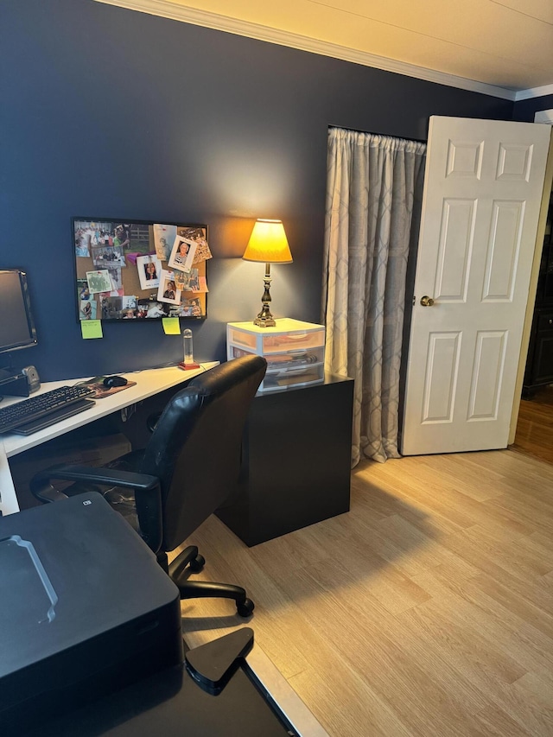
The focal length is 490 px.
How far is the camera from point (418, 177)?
3100 millimetres

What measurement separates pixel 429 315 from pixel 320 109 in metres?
1.37

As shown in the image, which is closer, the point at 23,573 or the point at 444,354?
the point at 23,573

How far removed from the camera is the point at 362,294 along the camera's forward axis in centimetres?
297

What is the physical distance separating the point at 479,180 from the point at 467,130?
11.7 inches

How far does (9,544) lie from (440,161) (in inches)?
119

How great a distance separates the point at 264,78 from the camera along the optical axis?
250 centimetres

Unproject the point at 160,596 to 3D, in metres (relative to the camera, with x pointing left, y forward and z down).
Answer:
(0.13, 0.56, 0.26)

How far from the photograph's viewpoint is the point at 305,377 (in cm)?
243

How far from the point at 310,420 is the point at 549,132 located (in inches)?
93.9

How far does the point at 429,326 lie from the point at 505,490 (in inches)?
42.5

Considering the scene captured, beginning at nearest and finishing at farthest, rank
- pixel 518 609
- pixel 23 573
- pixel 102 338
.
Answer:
pixel 23 573 < pixel 518 609 < pixel 102 338

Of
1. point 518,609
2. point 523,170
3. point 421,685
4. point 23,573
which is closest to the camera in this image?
point 23,573

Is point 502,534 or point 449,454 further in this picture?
point 449,454

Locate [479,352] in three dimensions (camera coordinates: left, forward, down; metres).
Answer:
(-1.35, 3.23, -0.10)

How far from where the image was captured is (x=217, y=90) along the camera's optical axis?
2.39 meters

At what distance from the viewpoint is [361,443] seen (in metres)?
3.28

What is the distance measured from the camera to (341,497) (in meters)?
2.58

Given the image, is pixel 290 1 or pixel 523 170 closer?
pixel 290 1

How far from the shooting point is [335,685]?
1.59 m

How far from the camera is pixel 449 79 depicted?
2998mm

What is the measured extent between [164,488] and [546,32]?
8.88ft

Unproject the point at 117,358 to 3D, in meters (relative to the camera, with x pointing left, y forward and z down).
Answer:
(0.79, 2.42, -0.05)
